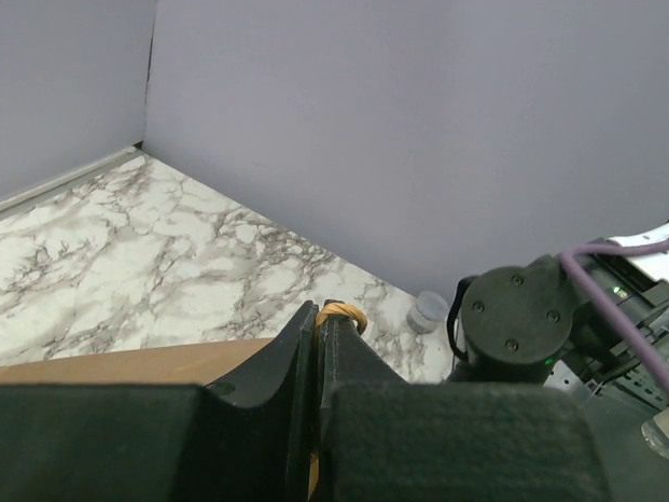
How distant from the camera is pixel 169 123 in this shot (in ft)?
2.800

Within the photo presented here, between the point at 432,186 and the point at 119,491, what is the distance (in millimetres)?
752

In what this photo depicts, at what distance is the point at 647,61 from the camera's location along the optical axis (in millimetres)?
565

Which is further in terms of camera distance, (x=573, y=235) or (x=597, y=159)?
(x=573, y=235)

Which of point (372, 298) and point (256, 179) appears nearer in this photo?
point (372, 298)

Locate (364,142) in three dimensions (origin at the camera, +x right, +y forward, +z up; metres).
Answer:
(0.053, 0.745, 0.190)

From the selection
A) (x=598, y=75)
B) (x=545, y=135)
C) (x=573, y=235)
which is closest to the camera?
(x=598, y=75)

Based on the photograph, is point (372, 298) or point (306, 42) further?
point (372, 298)

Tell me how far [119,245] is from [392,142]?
0.472m

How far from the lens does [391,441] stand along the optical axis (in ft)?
0.099

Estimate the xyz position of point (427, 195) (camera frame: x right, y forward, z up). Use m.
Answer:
(0.166, 0.756, 0.099)

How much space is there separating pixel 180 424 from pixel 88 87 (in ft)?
2.682

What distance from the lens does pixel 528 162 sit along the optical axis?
674 millimetres

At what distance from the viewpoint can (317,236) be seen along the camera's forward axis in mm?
876

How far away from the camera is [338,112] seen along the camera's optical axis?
0.733m

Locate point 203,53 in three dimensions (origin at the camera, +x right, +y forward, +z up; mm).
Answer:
(-235, 759, 353)

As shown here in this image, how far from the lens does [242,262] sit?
0.718 metres

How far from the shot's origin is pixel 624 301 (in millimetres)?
275

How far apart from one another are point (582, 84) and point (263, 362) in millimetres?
685

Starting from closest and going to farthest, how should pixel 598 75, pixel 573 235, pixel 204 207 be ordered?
1. pixel 598 75
2. pixel 573 235
3. pixel 204 207

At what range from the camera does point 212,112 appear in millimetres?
812

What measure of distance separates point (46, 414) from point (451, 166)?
2.416 feet

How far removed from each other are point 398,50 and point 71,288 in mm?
583
